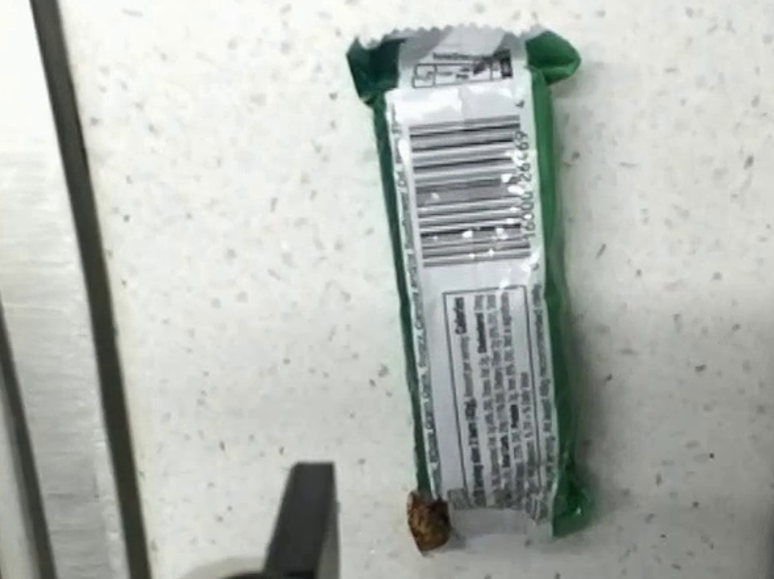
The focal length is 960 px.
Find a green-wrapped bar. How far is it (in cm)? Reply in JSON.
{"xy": [480, 292], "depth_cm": 22.1}
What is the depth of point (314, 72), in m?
0.24
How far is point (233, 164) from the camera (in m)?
0.25
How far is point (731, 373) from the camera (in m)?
0.24
